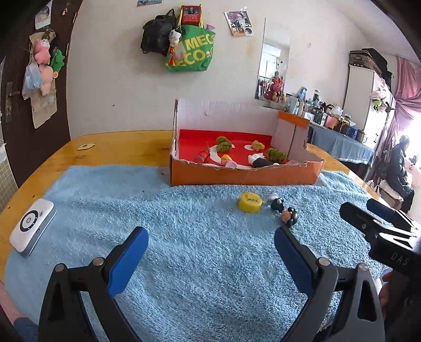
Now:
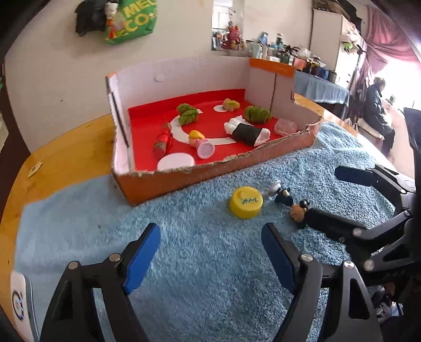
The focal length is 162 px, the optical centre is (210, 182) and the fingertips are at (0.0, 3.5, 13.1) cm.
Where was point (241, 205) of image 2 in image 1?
[246, 201]
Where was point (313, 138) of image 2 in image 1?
[315, 177]
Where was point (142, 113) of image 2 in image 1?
[190, 135]
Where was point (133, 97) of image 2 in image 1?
[185, 121]
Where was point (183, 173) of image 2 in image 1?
[214, 169]
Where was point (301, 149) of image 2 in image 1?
[304, 184]
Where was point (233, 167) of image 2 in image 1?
[246, 181]
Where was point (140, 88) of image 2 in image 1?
[192, 117]
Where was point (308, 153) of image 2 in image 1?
[308, 187]
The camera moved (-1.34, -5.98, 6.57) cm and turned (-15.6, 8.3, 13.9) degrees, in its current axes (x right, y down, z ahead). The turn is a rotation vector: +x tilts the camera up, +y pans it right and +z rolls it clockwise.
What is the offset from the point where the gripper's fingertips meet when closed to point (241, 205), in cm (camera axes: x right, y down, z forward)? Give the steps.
Same point in image 1: (246, 201)
Lens distortion: small
With the camera's turn undone = (246, 201) rotated by (15.6, -8.3, -13.9) degrees = (220, 151)
Disparity in y = 151 - 205 = -54 px
Pixels from centre = 151 - 182 = -31 px
Depth = (focal length · move down - pixels from centre · move ahead) / disparity = (162 · (-5.98) - (-31) · 6.57) / (-54) = (-968.76 - (-203.67)) / (-54) = -765.09 / (-54) = 14.2 cm
Right of the camera = (x - centre x) · depth / focal length = (241 - 210) · 14.2 / 162 = 2.7 cm
Down from the camera = (y - centre y) · depth / focal length = (205 - 182) · 14.2 / 162 = 2.0 cm
From the fingertips = (right, down, depth) - fingertips = (2.7, 2.0, 14.2) - (0.0, 3.5, 13.1) = (2.7, -1.5, 1.1) cm
Is that point where the fingertips would close? maybe
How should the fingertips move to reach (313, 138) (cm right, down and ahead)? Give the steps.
Same point in image 1: (315, 177)
Lens distortion: large, but it mostly cancels out here
With the camera's turn undone = (315, 177) rotated by (15.6, -8.3, -13.9) degrees = (281, 111)
Disparity in x = 281 - 313 = -32 px
Pixels from centre = 281 - 210 = 71 px
Depth = (focal length · move right - pixels from centre · move ahead) / disparity = (162 · (-1.34) - 71 · 6.57) / (-32) = (-217.08 - 466.47) / (-32) = -683.55 / (-32) = 21.4 cm
Right of the camera ≈ 16.4 cm
Down from the camera ≈ -7.0 cm
From the fingertips = (right, down, depth) - fingertips = (16.4, -7.0, 21.4) - (0.0, 3.5, 13.1) = (16.4, -10.5, 8.3) cm
Is that point where the fingertips would close? no
